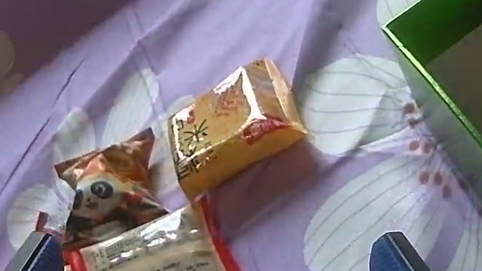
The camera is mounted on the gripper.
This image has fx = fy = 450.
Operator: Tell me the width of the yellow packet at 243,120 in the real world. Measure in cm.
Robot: About 8.2 cm.
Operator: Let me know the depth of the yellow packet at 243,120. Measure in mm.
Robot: About 259 mm.
